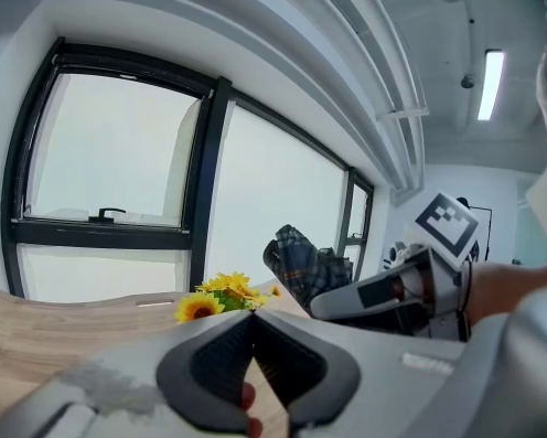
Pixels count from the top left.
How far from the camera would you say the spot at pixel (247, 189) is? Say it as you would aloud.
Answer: one thousand eleven millimetres
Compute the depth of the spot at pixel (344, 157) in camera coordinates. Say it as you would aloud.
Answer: one thousand six hundred twenty-eight millimetres
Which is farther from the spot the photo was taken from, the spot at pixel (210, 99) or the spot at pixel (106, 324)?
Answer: the spot at pixel (210, 99)
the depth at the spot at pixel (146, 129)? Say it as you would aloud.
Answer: five hundred eighty-seven millimetres
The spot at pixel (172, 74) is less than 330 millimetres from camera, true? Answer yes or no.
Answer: no
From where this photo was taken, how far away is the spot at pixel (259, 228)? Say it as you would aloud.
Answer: one thousand one hundred five millimetres
